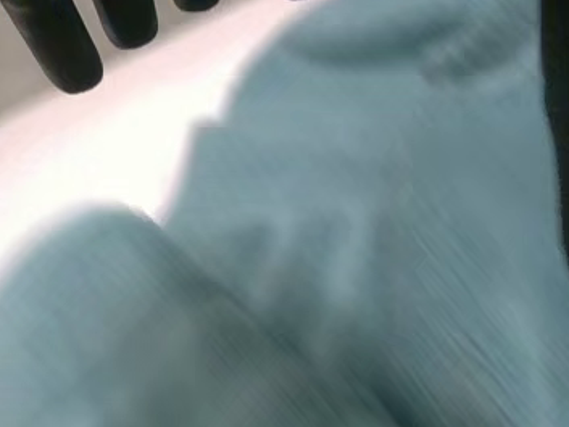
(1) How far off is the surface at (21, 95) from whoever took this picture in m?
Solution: 0.730 metres.
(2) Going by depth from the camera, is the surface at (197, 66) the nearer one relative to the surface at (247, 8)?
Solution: Yes.
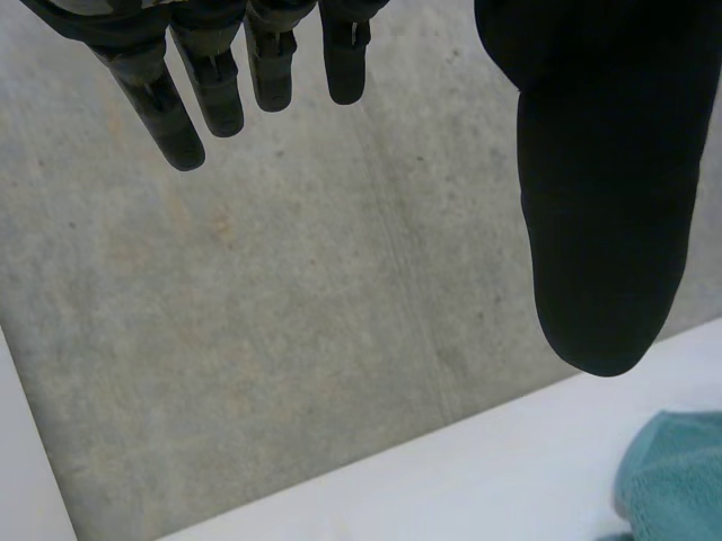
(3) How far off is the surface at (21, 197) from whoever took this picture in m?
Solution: 0.606 metres.
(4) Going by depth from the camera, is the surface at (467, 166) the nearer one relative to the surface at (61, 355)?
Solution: No.
